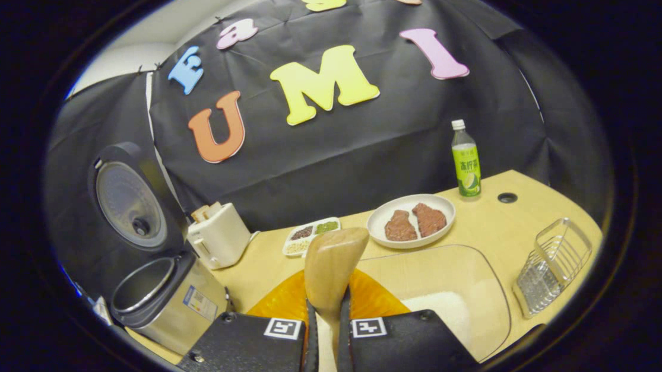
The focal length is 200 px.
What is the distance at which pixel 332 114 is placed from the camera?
632 millimetres

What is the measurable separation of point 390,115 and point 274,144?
17.27 inches

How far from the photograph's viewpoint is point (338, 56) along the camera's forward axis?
0.561 m

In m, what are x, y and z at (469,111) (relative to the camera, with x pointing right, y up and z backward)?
(0.515, 0.316, -0.516)

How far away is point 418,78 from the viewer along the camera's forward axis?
523 mm

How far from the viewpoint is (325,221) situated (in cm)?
57.1

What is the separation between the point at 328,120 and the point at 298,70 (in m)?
0.266

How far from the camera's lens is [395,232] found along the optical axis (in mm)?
380

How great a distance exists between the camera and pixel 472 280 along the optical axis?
0.195 metres

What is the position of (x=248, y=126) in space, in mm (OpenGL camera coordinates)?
(-327, 272, -684)

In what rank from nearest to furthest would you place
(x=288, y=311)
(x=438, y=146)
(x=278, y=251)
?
(x=288, y=311)
(x=278, y=251)
(x=438, y=146)

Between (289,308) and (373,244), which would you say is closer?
(289,308)

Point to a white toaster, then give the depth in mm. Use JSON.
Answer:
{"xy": [220, 243], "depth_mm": 455}

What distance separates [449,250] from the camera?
0.285 m

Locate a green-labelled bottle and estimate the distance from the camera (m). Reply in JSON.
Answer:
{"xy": [465, 160], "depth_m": 0.376}

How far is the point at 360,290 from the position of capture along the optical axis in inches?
3.81

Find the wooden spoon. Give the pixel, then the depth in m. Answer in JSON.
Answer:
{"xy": [331, 263], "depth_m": 0.085}

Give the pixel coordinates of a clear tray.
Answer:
(481, 272)

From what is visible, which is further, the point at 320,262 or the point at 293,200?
the point at 293,200

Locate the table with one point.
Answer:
(514, 224)

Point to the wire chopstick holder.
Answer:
[553, 266]

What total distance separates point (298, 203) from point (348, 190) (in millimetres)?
200

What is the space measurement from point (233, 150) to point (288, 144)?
0.253 meters
